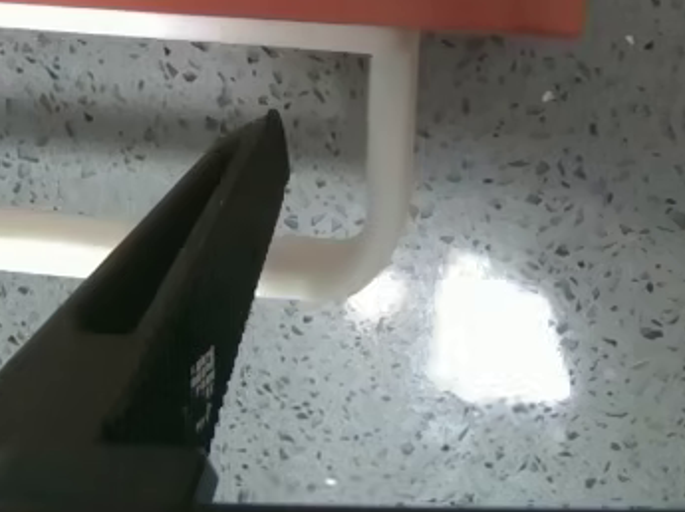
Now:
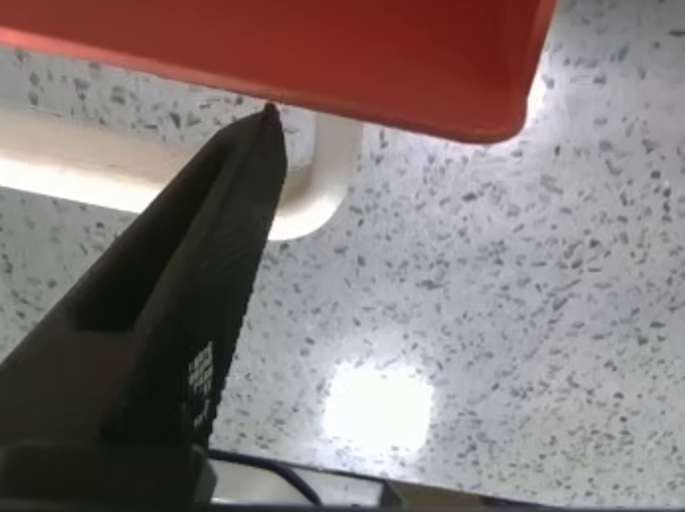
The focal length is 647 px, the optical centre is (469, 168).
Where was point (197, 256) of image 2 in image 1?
on the gripper
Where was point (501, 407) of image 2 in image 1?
out of view
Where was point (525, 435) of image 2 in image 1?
out of view
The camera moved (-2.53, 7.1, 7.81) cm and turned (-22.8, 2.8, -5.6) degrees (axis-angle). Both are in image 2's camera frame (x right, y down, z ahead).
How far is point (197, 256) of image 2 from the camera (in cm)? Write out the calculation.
In image 1: it moves with the camera, so can't triangulate
Depth by eye ≈ 8.4 cm
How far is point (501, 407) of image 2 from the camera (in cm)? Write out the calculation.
In image 1: out of view, so can't triangulate
Depth by eye ≈ 21.8 cm
